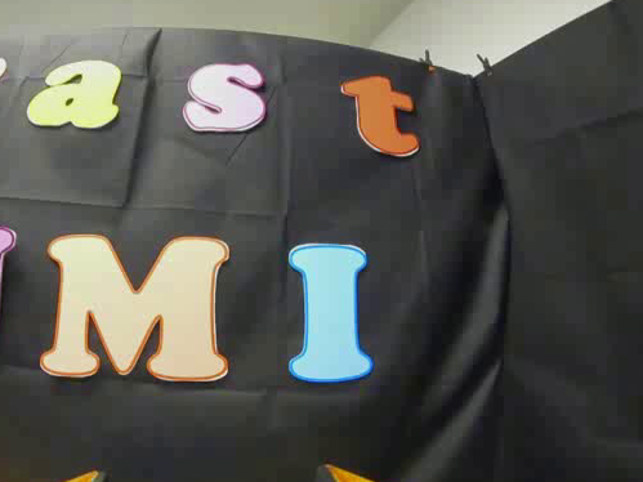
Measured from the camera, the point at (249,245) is 82.2 cm away.
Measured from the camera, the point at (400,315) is 85.7 cm away.
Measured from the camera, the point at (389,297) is 86.8 cm away.
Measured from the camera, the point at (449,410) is 83.0 cm away.
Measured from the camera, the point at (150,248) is 74.3 cm away.
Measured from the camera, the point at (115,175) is 76.5 cm away.
